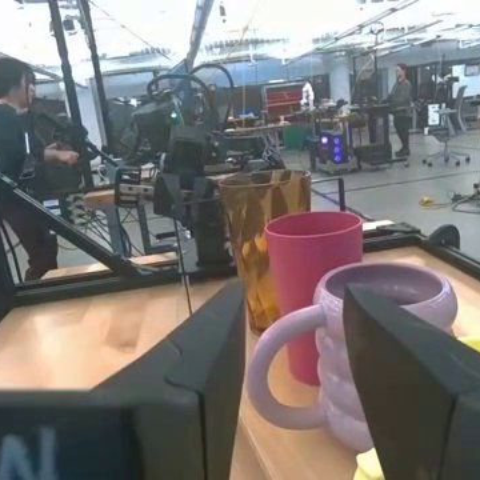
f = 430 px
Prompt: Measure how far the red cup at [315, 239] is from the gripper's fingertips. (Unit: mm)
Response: The gap is 241 millimetres.

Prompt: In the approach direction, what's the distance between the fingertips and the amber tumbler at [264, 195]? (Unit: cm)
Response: The amber tumbler at [264, 195] is 32.6 centimetres ahead.

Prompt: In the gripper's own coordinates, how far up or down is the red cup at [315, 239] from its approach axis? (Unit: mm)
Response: Shift 67 millimetres down.

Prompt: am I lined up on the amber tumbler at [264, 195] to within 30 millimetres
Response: no

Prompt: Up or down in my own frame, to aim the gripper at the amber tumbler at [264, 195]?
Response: Go down.

